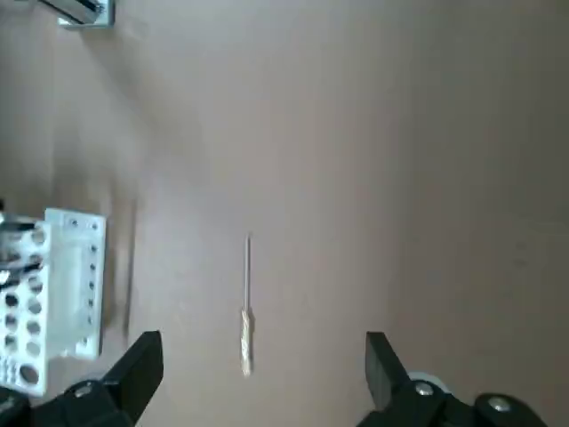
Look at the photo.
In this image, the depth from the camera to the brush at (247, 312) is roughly 18 inches.
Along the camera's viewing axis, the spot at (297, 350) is 18 inches out.
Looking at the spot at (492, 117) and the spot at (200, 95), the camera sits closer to the spot at (492, 117).
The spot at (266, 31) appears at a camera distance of 17 inches.
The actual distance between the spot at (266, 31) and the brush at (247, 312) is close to 14 inches.
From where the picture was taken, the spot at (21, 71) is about 20 inches away.
